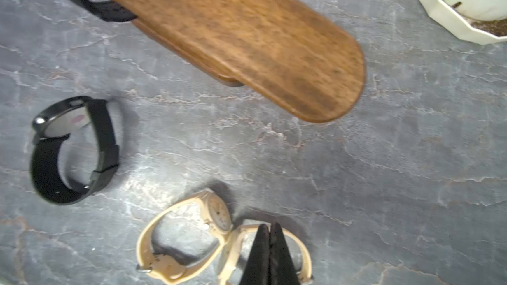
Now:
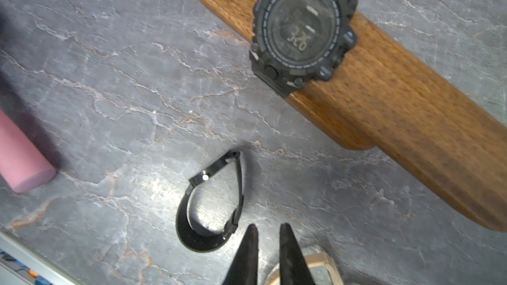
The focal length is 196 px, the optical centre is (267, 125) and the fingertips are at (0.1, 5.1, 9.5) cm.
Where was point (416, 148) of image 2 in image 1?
[219, 44]
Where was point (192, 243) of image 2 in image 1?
[59, 198]
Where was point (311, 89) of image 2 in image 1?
out of view
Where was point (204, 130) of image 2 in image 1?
[74, 84]
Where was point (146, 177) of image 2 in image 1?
[14, 140]
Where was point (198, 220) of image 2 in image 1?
[76, 178]
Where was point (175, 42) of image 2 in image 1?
out of view
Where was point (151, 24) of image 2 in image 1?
out of view
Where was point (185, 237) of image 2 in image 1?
[48, 194]
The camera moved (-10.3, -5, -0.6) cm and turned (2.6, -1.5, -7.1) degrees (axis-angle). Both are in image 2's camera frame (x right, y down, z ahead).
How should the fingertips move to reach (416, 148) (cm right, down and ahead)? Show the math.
Match in image 1: (219, 44)
Lens distortion: small
With the camera's turn undone = (219, 44) rotated by (-2.6, 1.5, 7.1) degrees = (235, 50)
Parallax in x = 235 - 416 = -181 px
Pixels from centre = 235 - 267 = -32 px
Depth = (focal length * move right - pixels from centre * move ahead) / parallax = (196 * (-10.3) - (-32) * (-0.6)) / (-181) = (-2018.8 - 19.2) / (-181) = -2038 / (-181) = 11.3 cm
Right of the camera = (x - centre x) * depth / focal length = (416 - 267) * 11.3 / 196 = 8.6 cm
Down from the camera = (y - centre y) * depth / focal length = (148 - 125) * 11.3 / 196 = 1.3 cm
From the fingertips = (right, down, depth) - fingertips = (8.6, 1.3, 11.3) - (0.1, 5.1, 9.5) = (8.5, -3.8, 1.8) cm
If I closed now, would that point be between the fingertips? no
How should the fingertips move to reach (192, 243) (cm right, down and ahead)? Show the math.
Match in image 1: (59, 198)
Lens distortion: small
With the camera's turn undone = (59, 198) rotated by (-2.6, 1.5, 7.1) degrees = (59, 180)
Parallax in x = 59 - 192 = -133 px
Pixels from centre = 59 - 267 = -208 px
Depth = (focal length * move right - pixels from centre * move ahead) / parallax = (196 * (-10.3) - (-208) * (-0.6)) / (-133) = (-2018.8 - 124.8) / (-133) = -2143.6 / (-133) = 16.1 cm
Right of the camera: about -6.1 cm
Down from the camera: about 9.1 cm
From the fingertips = (right, down, depth) - fingertips = (-6.1, 9.1, 16.1) - (0.1, 5.1, 9.5) = (-6.2, 4.0, 6.6) cm
If I closed now, would that point be between the fingertips? no
